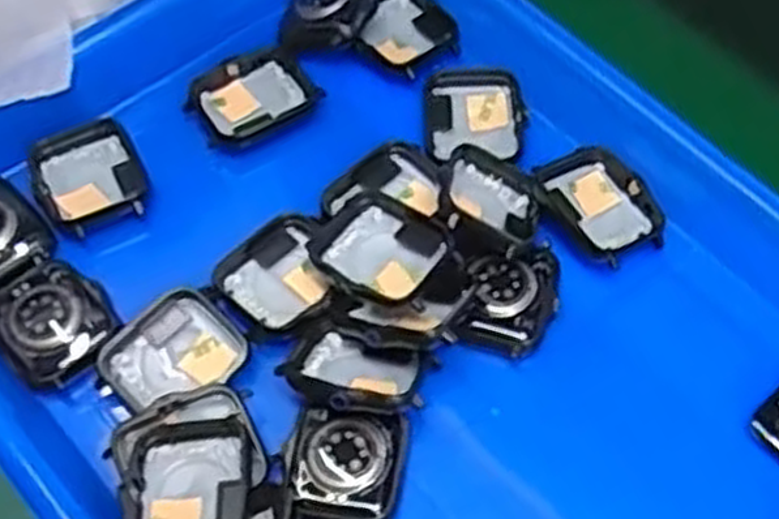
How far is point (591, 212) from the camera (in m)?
0.348
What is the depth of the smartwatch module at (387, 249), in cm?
33.8
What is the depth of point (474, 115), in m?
0.366
